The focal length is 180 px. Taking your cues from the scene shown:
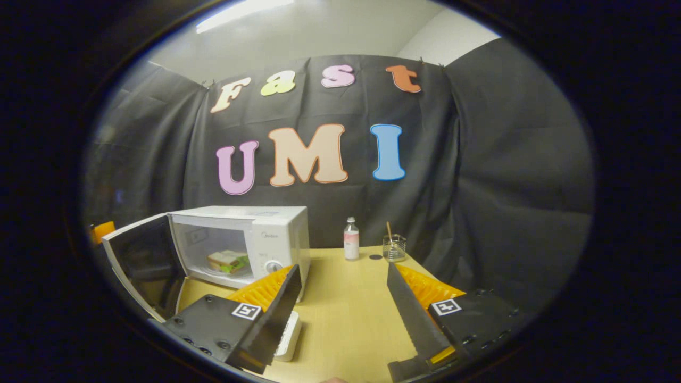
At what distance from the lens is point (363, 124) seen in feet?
2.43

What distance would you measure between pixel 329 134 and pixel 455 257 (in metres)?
1.00

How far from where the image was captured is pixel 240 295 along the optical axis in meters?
0.08

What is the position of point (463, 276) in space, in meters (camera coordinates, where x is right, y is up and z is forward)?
(0.718, -0.553, 0.711)

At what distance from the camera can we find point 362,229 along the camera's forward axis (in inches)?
29.86

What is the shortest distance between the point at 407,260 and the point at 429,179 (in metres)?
0.45

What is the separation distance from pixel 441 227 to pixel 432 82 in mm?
1000

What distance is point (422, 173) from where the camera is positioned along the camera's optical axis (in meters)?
0.74

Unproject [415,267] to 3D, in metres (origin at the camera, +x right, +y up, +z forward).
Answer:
(0.246, -0.283, 0.500)

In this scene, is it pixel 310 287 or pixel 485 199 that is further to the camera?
pixel 485 199

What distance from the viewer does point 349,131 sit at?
73.9 cm

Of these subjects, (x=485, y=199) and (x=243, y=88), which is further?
(x=243, y=88)

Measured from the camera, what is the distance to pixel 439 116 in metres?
0.72

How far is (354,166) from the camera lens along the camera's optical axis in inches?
29.34

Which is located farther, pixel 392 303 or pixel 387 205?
pixel 387 205

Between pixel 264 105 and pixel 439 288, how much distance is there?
1028 millimetres

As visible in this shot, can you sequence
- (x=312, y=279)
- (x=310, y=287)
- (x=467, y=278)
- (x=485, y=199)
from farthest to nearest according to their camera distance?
(x=467, y=278)
(x=485, y=199)
(x=312, y=279)
(x=310, y=287)

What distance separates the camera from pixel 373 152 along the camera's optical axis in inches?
29.38

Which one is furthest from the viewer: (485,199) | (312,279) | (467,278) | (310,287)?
(467,278)

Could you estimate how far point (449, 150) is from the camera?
2.480ft

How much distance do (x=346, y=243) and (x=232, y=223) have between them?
0.42 metres

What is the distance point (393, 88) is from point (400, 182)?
0.61 metres

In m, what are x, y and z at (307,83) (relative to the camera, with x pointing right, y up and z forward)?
(-0.196, 0.699, 0.735)
